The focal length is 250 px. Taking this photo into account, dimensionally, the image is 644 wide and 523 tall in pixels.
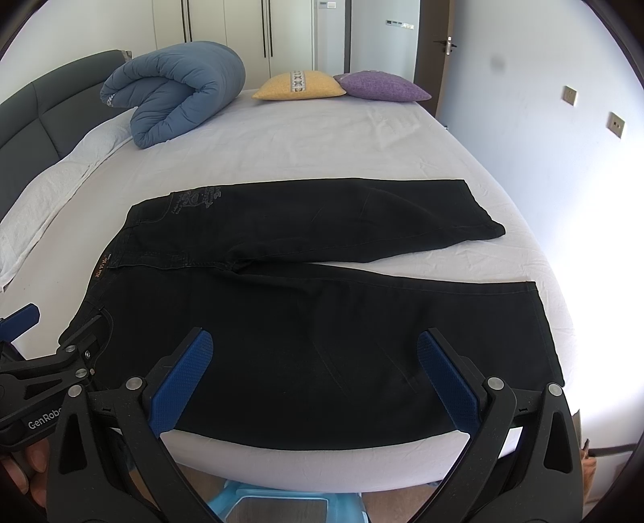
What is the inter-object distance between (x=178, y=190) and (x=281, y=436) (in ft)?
1.923

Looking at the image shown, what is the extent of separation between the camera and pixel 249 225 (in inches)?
17.01

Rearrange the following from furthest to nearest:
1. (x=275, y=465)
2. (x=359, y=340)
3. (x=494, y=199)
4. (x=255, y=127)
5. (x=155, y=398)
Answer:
1. (x=255, y=127)
2. (x=494, y=199)
3. (x=359, y=340)
4. (x=275, y=465)
5. (x=155, y=398)

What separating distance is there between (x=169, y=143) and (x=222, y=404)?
930 millimetres

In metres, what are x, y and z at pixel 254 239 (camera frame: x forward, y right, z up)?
(0.410, -0.121, 0.048)

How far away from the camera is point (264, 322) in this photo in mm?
326

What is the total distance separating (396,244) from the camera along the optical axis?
1.327 feet

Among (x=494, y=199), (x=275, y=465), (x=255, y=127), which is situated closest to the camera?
(x=275, y=465)

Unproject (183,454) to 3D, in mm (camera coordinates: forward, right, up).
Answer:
(209, -180, -236)

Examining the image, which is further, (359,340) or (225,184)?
(225,184)

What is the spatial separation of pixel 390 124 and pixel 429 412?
0.875 meters

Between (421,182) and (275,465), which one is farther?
(421,182)

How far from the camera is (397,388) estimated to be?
269 mm

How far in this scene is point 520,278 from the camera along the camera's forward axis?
0.367 metres

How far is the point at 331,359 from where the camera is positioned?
0.296m

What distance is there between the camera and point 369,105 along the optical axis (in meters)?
0.906

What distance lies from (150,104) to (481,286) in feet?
4.113

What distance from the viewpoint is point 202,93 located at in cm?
69.8

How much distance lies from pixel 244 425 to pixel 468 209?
1.842ft

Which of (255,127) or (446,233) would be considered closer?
(446,233)

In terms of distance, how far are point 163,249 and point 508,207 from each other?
0.774m

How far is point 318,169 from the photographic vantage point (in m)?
0.569

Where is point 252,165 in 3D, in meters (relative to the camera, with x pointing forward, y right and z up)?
(0.588, -0.188, 0.264)
